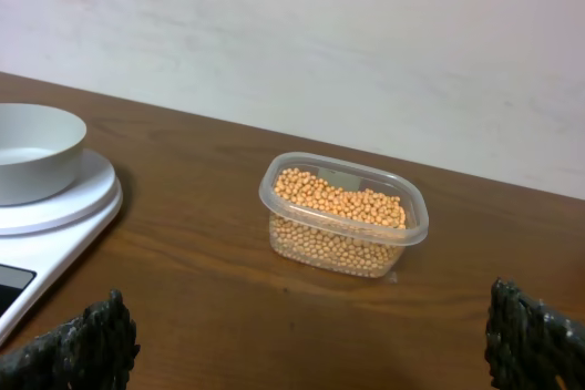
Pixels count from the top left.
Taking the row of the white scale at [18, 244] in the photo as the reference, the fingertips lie below it.
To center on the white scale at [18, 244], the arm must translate left.
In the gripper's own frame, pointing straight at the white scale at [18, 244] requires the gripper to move down.
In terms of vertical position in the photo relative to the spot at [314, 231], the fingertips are further down.
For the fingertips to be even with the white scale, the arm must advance 0.171 metres.
